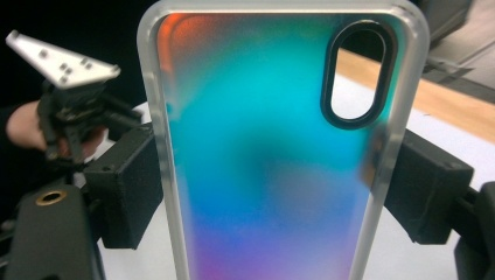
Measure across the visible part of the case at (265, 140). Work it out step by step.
True span ≈ 7.6 cm
Endpoints: (155, 140), (402, 140)
Span in the image = 402 − 155 = 247 px
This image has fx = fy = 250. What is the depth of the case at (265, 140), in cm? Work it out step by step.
Distance from the camera = focal length × true span / span in the image = 250 × 7.6 / 247 = 7.7 cm
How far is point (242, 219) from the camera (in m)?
0.090
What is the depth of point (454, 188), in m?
0.068
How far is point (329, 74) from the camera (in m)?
0.071
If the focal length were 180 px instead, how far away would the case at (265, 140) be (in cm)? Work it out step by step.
Distance from the camera = focal length × true span / span in the image = 180 × 7.6 / 247 = 5.5 cm
